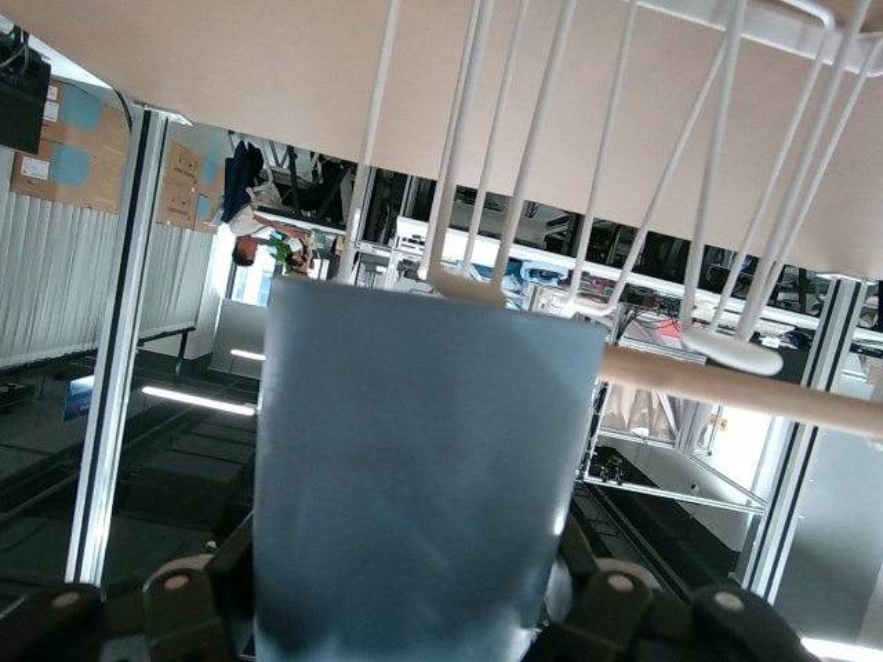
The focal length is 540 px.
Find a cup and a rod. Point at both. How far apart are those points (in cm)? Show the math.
Cup: pixel (413, 469), depth ≈ 10.0 cm
Rod: pixel (731, 386), depth ≈ 19.1 cm
Difference in the image plane ≈ 10.9 cm
Depth difference = 19.1 − 10.0 = 9.1 cm
Total distance = √(difference in the image plane² + depth difference²) = √(10.9² + 9.1²) = 14.2 cm
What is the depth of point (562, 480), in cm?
10.8
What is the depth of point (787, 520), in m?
0.949
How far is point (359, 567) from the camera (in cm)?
10.3
